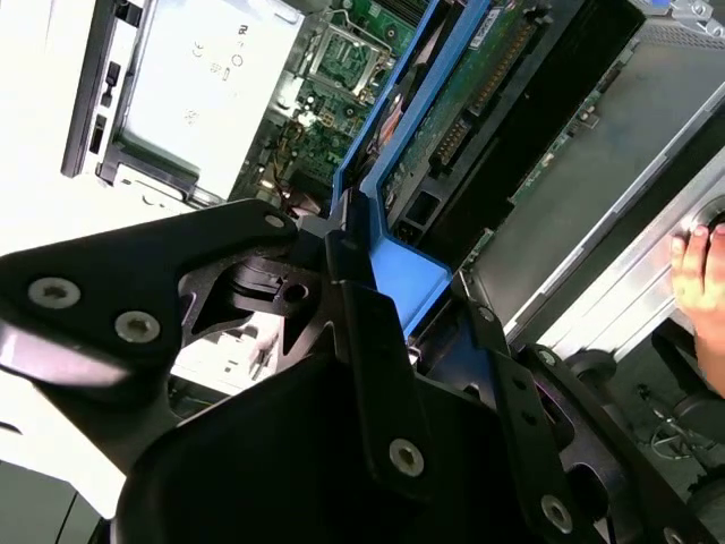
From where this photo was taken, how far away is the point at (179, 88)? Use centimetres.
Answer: It's roughly 27.2 centimetres from the lens.
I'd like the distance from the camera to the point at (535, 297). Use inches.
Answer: Estimated at 13.3 inches.
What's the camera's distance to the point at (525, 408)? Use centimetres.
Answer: Close to 9.1 centimetres.
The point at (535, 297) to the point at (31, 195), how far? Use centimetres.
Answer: It comes to 51.9 centimetres.
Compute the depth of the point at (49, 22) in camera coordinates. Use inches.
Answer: Its depth is about 15.5 inches.
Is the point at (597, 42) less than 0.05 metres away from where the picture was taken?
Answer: No.
